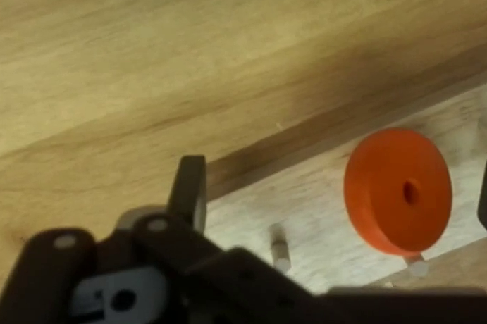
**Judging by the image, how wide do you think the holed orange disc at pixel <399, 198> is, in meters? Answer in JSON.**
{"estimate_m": 0.030}

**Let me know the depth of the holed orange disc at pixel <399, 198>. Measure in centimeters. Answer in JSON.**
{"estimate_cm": 14.7}

